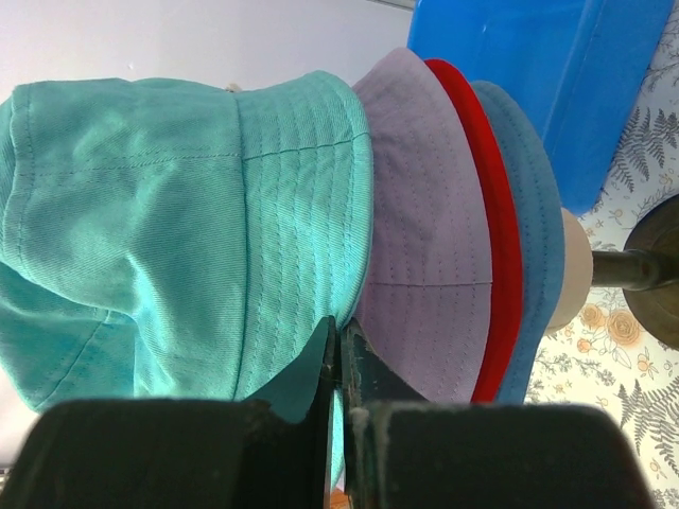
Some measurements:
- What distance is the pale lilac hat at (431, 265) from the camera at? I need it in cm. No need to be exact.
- 16 centimetres from the camera.
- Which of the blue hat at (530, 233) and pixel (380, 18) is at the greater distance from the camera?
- That would be pixel (380, 18).
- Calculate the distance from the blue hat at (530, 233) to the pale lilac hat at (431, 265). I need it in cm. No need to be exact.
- Looks like 5 centimetres.
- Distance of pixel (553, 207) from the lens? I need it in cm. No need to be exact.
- Looks like 17 centimetres.
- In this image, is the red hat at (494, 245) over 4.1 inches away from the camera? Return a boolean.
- true
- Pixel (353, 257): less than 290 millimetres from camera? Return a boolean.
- true
